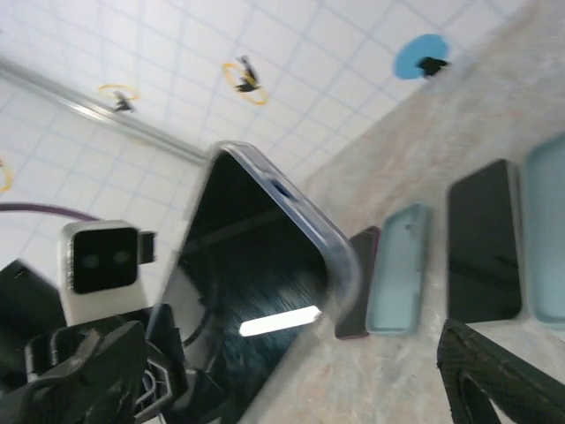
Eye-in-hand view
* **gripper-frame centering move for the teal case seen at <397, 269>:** right by 0.12 m, down by 0.16 m
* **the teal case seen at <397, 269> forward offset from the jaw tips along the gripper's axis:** 0.26 m
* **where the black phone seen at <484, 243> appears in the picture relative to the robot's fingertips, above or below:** above
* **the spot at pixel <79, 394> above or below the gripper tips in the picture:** below
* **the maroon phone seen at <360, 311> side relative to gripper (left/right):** right
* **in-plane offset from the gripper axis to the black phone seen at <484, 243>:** right by 0.17 m, down by 0.08 m
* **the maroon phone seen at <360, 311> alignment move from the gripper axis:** right by 0.09 m, down by 0.22 m
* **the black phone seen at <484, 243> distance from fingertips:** 0.26 m
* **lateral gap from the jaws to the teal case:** right by 0.12 m
